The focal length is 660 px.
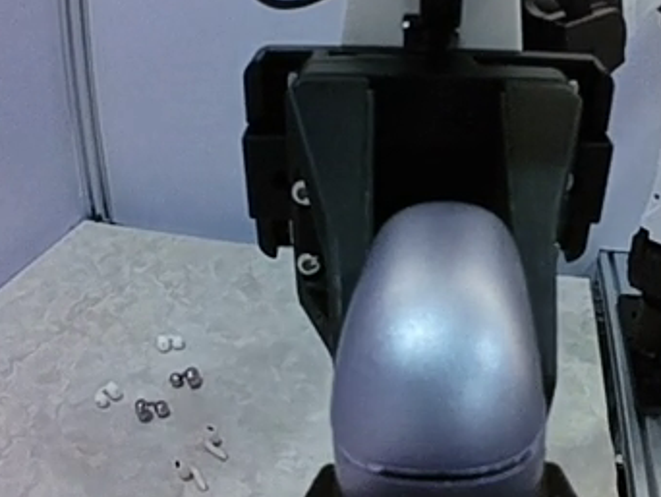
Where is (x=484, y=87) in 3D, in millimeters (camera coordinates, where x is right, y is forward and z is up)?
(37, 153, 39)

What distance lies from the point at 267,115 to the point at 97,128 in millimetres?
841

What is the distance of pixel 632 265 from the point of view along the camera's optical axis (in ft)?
1.843

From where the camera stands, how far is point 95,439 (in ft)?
1.796

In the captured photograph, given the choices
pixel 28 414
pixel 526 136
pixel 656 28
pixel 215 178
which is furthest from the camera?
pixel 215 178

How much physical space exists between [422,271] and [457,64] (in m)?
0.091

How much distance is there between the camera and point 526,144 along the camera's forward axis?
0.138 meters

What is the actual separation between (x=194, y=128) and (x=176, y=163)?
2.52 inches

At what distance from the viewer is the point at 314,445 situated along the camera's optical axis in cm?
54.5

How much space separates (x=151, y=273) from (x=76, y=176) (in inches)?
9.71

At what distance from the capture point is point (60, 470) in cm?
51.5

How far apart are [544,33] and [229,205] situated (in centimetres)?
72.8

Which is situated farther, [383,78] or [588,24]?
[588,24]

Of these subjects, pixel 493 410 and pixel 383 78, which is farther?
pixel 383 78

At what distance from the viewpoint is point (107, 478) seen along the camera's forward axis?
20.07 inches

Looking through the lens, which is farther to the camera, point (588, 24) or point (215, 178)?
point (215, 178)

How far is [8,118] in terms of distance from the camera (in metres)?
0.771

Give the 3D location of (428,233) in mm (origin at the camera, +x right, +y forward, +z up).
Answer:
(14, 93, 2)

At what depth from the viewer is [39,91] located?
822 millimetres

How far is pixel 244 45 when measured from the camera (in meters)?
0.813

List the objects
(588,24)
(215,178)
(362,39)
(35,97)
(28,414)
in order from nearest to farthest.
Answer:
(362,39) < (588,24) < (28,414) < (35,97) < (215,178)

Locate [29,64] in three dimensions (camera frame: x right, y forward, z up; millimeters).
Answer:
(-405, 791, 226)

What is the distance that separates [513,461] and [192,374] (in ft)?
1.867
